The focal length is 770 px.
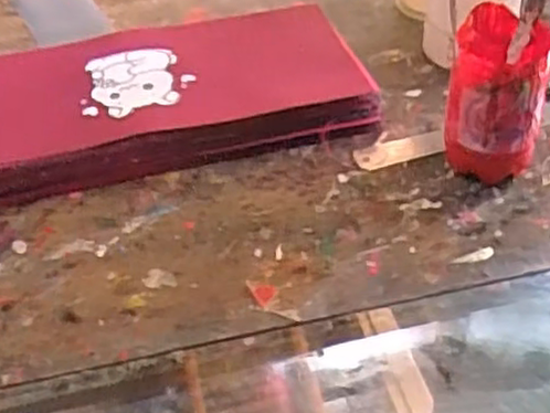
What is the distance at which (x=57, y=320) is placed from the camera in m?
0.497

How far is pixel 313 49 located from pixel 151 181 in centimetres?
17.2

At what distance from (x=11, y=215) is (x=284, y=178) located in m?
0.203

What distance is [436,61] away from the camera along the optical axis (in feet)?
2.287

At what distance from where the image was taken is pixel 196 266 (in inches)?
20.76

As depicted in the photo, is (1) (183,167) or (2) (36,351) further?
(1) (183,167)

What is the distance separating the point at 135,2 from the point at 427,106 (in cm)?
35.0

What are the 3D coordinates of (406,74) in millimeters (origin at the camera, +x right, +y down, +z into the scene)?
(120, -120, 692)

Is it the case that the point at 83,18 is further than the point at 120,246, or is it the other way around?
the point at 83,18

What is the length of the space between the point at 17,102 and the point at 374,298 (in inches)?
12.85

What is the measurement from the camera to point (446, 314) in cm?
48.9

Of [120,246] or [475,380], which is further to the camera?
[120,246]

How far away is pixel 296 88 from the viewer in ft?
1.952

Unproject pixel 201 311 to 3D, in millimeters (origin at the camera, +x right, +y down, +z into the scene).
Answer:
(-47, 67, 495)

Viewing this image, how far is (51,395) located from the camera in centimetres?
46.1

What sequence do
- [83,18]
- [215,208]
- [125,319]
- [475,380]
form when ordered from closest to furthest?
[475,380] < [125,319] < [215,208] < [83,18]

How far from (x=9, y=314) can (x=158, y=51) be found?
265mm

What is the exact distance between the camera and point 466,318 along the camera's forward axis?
486mm

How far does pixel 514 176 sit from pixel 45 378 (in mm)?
352

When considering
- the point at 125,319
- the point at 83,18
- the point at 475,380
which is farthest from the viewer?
the point at 83,18

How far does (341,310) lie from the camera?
1.611ft

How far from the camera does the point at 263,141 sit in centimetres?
60.5

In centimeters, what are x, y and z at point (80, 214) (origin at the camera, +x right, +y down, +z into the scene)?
(-14.3, 0.6, 56.8)
